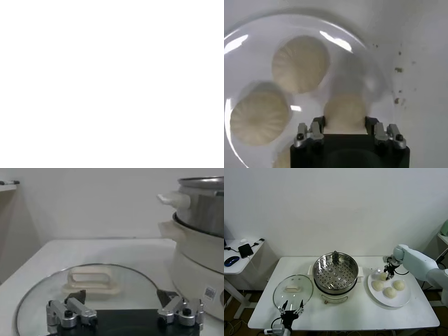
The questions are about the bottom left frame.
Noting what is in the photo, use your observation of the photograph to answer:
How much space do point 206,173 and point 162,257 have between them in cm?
31.9

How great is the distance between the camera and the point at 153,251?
56.8cm

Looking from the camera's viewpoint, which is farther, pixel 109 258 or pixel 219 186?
pixel 109 258

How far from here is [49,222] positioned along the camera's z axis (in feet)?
2.228

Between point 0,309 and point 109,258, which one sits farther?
point 109,258

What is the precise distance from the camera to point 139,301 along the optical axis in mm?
351

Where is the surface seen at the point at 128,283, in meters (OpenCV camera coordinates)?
(0.038, 0.071, 0.409)

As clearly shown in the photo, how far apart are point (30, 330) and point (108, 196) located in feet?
1.586

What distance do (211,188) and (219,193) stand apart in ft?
0.043

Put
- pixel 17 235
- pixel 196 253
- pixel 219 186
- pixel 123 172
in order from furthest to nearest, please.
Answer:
pixel 17 235 > pixel 123 172 > pixel 196 253 > pixel 219 186

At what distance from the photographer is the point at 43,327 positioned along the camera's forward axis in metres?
0.298

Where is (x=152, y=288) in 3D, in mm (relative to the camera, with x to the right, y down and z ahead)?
(88, 78, 387)

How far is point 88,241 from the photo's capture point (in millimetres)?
670

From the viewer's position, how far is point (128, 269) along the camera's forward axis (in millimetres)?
462

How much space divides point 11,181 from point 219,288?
0.691 meters

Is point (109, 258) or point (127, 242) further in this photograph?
point (127, 242)

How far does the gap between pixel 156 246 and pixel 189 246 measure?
0.989 ft

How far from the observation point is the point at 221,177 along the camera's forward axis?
423mm

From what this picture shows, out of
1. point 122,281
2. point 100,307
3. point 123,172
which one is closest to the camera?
point 100,307

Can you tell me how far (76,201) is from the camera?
0.643 metres

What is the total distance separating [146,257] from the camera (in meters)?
0.533

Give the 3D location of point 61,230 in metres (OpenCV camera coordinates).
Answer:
(-0.197, -0.083, 0.689)

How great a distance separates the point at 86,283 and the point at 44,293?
0.107 m
